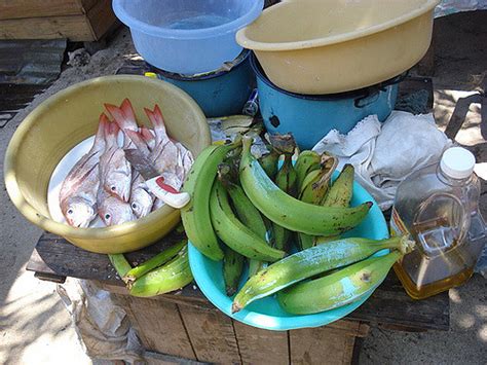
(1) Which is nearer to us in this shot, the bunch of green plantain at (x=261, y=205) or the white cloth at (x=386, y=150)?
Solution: bunch of green plantain
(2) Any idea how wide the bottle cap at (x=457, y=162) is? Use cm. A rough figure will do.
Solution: 6
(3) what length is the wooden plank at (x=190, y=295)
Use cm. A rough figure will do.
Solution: 86
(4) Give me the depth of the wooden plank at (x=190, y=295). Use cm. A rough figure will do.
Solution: 158
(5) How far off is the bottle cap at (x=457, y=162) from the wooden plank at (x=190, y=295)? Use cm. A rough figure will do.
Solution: 62
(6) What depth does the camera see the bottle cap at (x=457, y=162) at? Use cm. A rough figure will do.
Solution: 134
